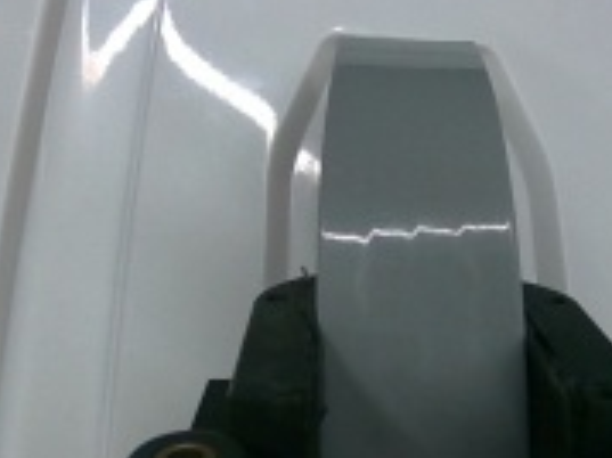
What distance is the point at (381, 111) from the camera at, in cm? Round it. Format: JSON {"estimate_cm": 13}
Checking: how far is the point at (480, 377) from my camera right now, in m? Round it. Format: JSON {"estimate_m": 0.09}
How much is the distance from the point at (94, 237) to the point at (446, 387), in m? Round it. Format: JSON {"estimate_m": 0.13}
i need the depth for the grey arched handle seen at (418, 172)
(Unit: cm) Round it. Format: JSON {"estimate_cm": 11}
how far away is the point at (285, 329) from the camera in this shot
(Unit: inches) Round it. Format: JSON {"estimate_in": 4}
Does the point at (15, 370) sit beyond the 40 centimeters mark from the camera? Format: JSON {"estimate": false}
